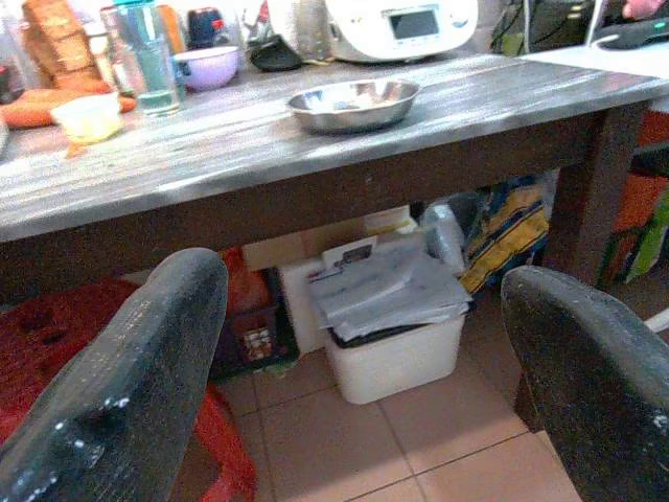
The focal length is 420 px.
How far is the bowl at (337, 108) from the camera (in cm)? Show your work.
Actual span ≈ 12.9 cm
Opposite edges: (292, 113), (413, 100)
Apparent span = √((413 − 292)² + (113 − 100)²) = 122 px
Depth = focal length × actual span ÷ apparent span = 420 × 12.9 ÷ 122 = 44.4 cm
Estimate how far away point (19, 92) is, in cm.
77.5
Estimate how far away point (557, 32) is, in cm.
87.8
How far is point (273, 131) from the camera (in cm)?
49.6
